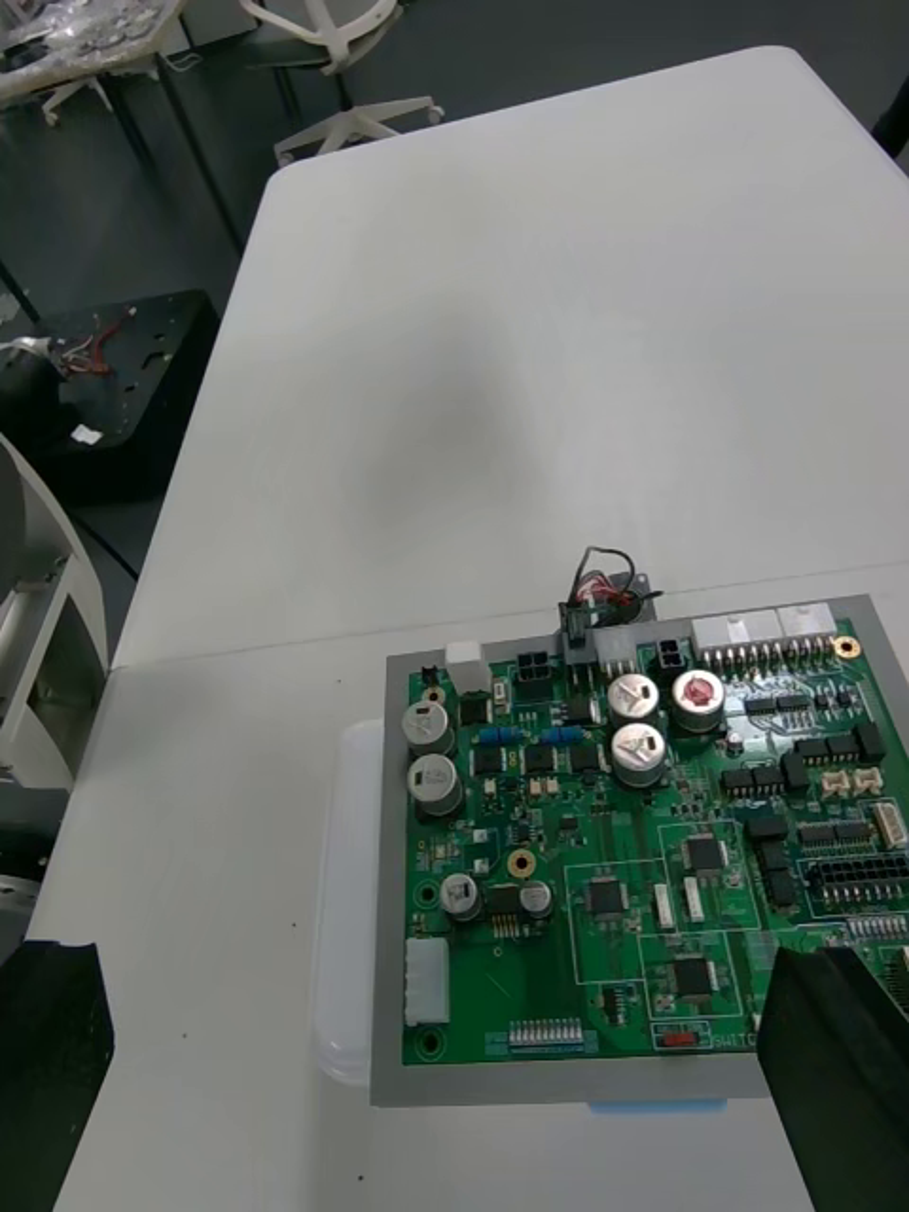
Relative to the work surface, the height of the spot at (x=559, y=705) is 13.9 centimetres.
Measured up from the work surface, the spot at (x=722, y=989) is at 13.5 centimetres.
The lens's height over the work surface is 39.0 centimetres.
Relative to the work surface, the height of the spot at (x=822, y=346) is 0.0 centimetres.
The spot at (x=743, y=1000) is 13.5 centimetres above the work surface.
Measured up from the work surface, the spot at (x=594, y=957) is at 13.6 centimetres.
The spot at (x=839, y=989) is 29.0 centimetres above the work surface.
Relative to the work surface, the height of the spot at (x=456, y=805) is 14.1 centimetres.
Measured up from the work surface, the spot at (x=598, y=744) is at 13.9 centimetres.
